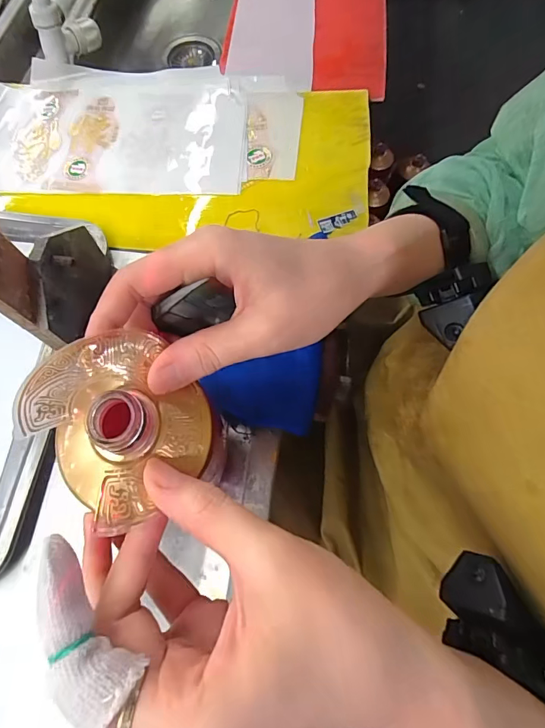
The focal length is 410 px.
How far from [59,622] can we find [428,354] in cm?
29.3

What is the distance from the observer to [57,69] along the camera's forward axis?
0.45 m

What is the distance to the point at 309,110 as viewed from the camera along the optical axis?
1.531 ft

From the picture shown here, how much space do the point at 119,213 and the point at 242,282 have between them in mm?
308

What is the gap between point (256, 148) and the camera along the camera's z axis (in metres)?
0.45

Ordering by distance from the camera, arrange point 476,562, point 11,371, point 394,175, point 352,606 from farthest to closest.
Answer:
point 394,175 → point 11,371 → point 476,562 → point 352,606

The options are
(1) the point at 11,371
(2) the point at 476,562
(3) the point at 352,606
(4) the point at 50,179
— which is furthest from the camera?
(4) the point at 50,179

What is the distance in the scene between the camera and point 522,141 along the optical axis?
26.6cm

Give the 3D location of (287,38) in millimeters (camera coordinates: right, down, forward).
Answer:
(23, -533, 599)

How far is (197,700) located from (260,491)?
211mm

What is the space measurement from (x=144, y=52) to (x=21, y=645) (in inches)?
30.21

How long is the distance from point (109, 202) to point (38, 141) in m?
0.15

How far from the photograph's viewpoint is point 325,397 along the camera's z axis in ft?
1.12

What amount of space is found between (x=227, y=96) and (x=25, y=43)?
12.40 inches

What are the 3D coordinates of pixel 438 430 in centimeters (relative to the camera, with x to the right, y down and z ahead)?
(9.0, 3.3, 26.3)

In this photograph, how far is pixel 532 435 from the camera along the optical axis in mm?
200

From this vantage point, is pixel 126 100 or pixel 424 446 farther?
pixel 126 100

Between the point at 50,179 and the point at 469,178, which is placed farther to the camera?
the point at 50,179

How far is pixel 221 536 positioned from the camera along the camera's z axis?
0.17 metres

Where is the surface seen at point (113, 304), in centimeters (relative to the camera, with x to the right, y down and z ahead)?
(-7.5, -2.9, 17.8)

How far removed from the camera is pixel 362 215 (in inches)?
16.87

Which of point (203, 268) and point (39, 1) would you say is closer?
point (203, 268)

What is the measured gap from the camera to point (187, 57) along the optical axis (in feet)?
1.99
